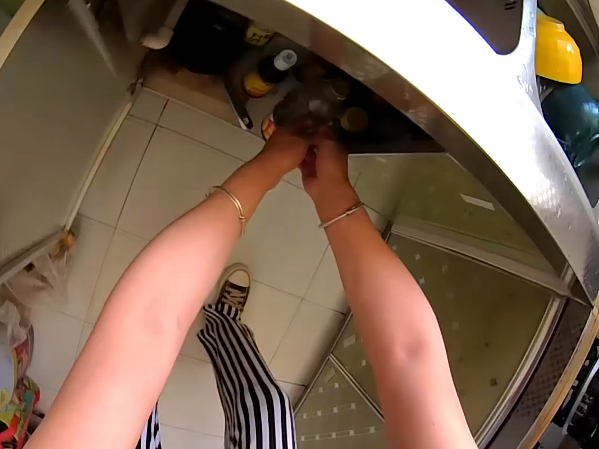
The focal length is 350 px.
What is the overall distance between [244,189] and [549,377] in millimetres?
800

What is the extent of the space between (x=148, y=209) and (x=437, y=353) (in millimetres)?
790

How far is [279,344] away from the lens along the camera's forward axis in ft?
3.338

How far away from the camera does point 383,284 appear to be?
1.123 feet

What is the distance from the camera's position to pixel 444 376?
273mm

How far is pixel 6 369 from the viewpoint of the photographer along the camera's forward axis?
55.5 cm

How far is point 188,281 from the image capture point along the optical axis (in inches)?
10.73

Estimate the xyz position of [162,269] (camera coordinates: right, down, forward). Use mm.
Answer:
(-108, 34, 255)

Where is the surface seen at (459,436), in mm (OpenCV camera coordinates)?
(134, 157, 211)

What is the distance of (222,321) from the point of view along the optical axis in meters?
0.824

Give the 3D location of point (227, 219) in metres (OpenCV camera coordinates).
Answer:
(-0.070, -0.005, 0.329)

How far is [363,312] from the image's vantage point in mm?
352

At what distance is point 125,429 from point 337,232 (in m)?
0.307

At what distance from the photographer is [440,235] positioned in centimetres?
84.3

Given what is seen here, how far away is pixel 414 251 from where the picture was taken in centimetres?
88.5
